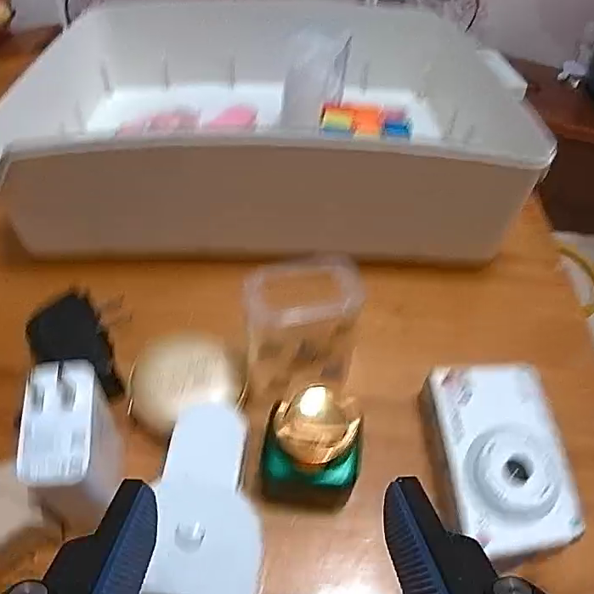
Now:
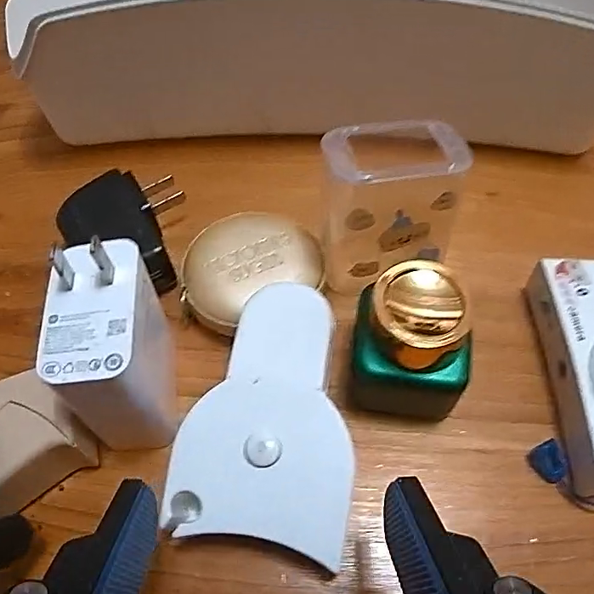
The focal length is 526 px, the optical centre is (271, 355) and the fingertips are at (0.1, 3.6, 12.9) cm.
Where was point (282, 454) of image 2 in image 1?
[205, 538]
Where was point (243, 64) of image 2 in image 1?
[185, 200]
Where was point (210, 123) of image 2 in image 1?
[157, 245]
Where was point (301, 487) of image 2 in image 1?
[220, 563]
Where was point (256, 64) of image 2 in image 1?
[196, 200]
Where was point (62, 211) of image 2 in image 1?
[30, 326]
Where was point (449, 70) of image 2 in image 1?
[361, 203]
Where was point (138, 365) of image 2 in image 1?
[93, 471]
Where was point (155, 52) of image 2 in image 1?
[110, 188]
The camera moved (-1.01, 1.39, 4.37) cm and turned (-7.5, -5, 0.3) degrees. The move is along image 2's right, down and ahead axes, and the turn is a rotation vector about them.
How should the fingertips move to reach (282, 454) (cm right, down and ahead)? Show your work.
Match in image 1: (205, 538)
Lens distortion: too large to triangulate
Depth by eye ≈ 14.1 cm
Right of the camera = (x - centre x) × depth / focal length = (282 - 271) × 14.1 / 526 = 0.3 cm
Down from the camera = (y - centre y) × depth / focal length = (454 - 355) × 14.1 / 526 = 2.7 cm
Offset = (right, down, depth) - fingertips = (0.3, 2.7, 14.1) - (0.1, 3.6, 12.9) = (0.2, -0.9, 1.2) cm
Would the fingertips close on that exact spot? maybe
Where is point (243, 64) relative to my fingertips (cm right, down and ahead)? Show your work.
Match in image 1: (185, 200)
Lens distortion: too large to triangulate
Depth by eye ≈ 19.9 cm
Right of the camera ≈ -1.2 cm
Down from the camera ≈ -12.4 cm
Offset = (right, down, depth) - fingertips = (-1.2, -12.4, 19.9) - (0.1, 3.6, 12.9) = (-1.3, -16.0, 7.0) cm
Would the fingertips close on that exact spot? no
